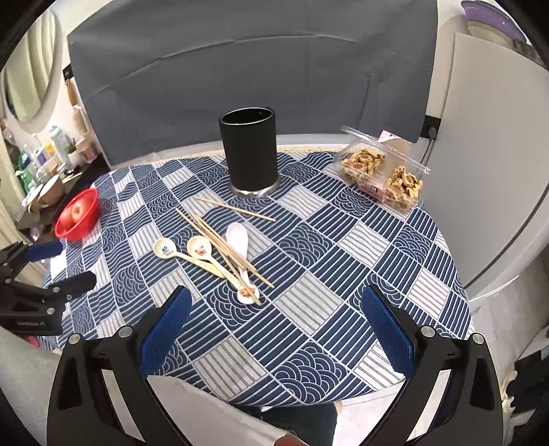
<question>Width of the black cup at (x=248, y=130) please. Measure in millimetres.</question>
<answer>97 millimetres wide.</answer>
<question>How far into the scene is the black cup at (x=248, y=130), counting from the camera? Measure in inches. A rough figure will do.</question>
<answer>It's roughly 13 inches from the lens.</answer>
